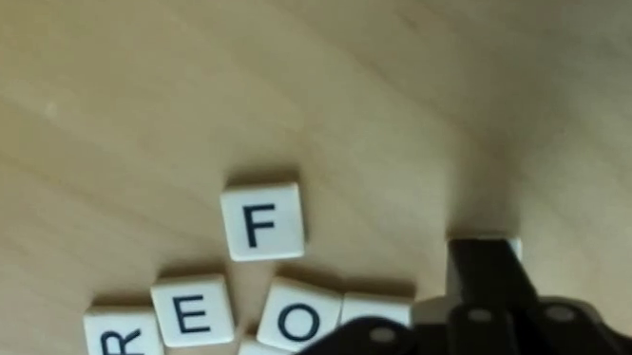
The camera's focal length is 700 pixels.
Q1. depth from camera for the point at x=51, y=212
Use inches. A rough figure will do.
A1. The point at x=51, y=212 sits about 7in away.

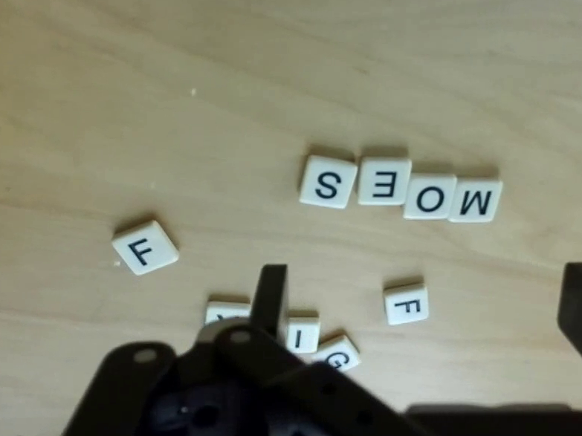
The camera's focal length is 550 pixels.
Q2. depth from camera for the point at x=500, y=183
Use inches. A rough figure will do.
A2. The point at x=500, y=183 sits about 8in away.

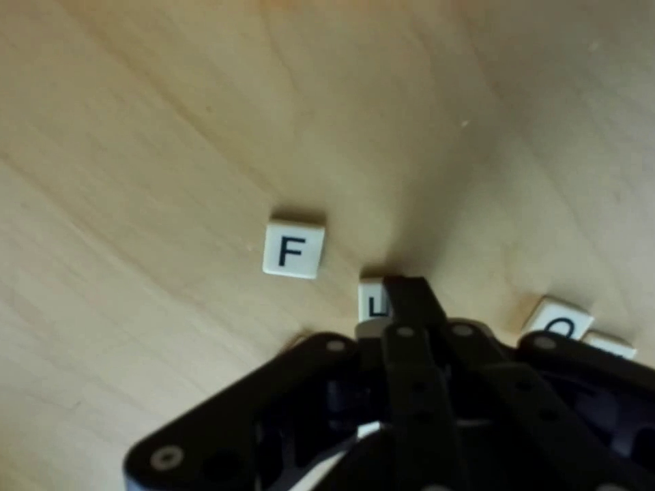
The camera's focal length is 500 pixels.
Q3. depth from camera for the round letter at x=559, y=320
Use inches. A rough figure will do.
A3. The round letter at x=559, y=320 sits about 7in away.

